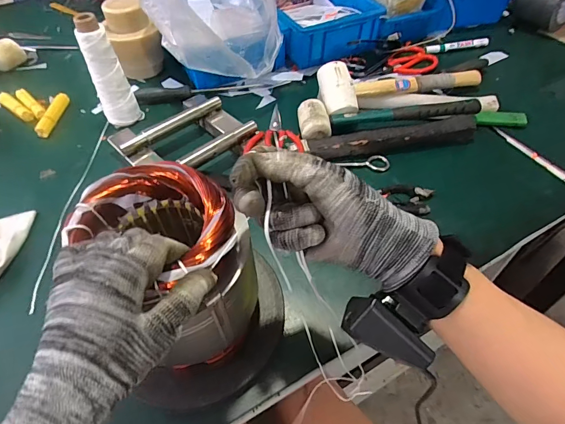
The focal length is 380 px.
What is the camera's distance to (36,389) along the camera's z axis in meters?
0.205

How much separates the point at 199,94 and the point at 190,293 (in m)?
0.505

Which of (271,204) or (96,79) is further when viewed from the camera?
(96,79)

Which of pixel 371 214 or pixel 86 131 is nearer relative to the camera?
pixel 371 214

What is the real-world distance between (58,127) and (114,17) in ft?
0.713

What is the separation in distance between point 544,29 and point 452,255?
0.763m

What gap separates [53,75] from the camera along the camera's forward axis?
2.499 feet

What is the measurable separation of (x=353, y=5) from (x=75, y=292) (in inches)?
31.70

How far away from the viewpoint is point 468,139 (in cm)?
57.1

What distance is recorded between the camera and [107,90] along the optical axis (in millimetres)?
591

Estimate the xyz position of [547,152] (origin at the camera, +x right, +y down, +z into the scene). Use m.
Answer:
(0.518, -0.116, 0.735)

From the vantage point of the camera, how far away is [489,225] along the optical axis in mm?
500

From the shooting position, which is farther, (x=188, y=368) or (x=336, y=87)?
(x=336, y=87)

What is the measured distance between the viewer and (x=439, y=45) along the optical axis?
749mm

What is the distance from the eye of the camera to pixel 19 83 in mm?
767

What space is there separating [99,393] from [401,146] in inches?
19.50

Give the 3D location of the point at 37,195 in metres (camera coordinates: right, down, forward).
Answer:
(-0.351, -0.023, 0.538)

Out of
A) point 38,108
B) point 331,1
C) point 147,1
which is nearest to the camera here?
point 147,1

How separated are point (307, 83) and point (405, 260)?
1.710 ft

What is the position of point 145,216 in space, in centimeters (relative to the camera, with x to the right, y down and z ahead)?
(-12.9, 0.4, 35.3)

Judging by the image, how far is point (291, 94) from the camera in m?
0.714

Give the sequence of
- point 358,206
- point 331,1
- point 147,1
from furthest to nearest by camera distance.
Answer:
point 331,1
point 147,1
point 358,206

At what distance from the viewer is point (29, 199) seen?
53.4 centimetres
